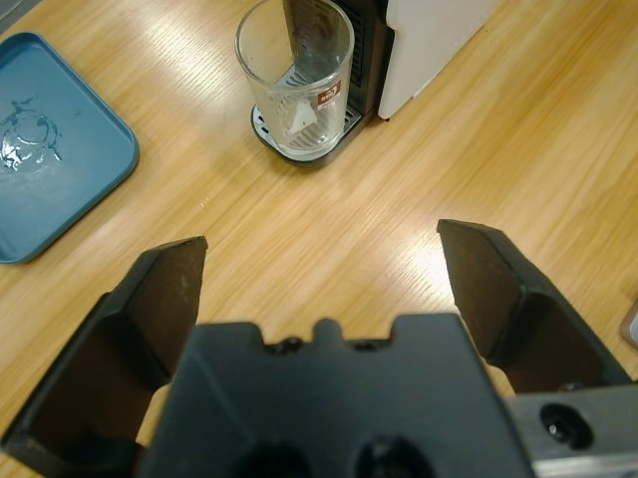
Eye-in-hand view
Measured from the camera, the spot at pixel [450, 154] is twenty-eight centimetres away.
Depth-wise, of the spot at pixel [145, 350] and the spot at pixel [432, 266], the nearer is the spot at pixel [145, 350].
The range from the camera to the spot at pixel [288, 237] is twenty-seven centimetres.
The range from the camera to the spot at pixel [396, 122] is twenty-nine centimetres.
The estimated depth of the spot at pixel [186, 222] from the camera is twenty-seven centimetres.
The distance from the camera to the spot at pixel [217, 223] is twenty-seven centimetres.
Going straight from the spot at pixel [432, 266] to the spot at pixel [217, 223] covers twenty centimetres.
